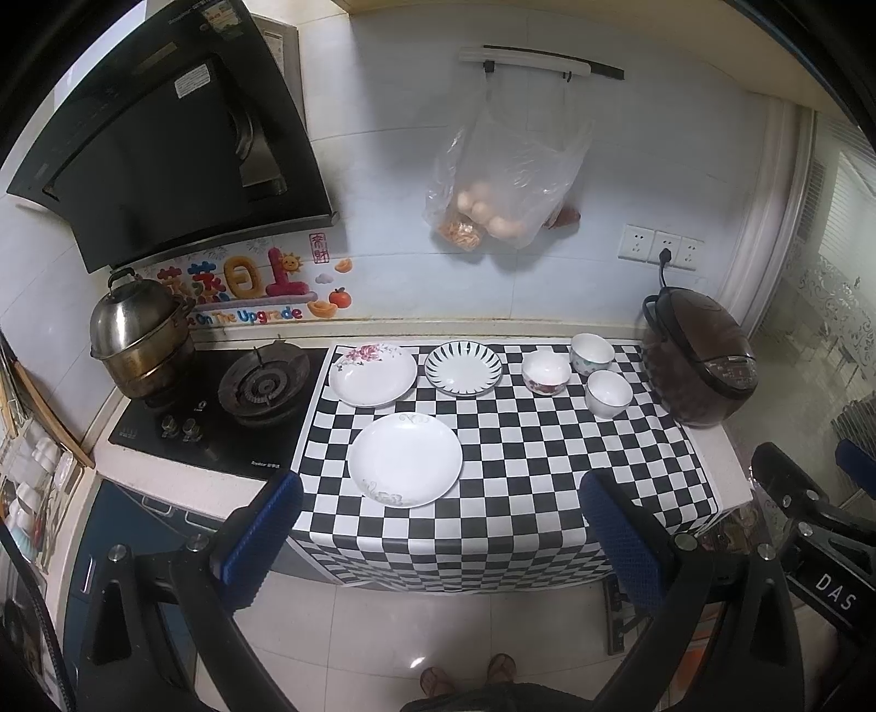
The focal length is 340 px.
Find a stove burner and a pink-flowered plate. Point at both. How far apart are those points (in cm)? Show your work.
Stove burner: pixel (260, 389), depth: about 68.9 cm
Pink-flowered plate: pixel (372, 374), depth: about 74.6 cm
Difference in the image plane: about 26.0 cm
Depth difference = 74.6 - 68.9 = 5.7 cm
Distance = sqrt(difference in the image plane^2 + depth difference^2) = sqrt(26.0^2 + 5.7^2) = 26.6 cm
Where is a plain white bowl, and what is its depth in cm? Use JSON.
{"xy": [609, 391], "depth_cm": 63.8}
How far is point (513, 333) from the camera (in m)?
0.834
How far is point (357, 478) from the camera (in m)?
0.541
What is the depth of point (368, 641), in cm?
85.6
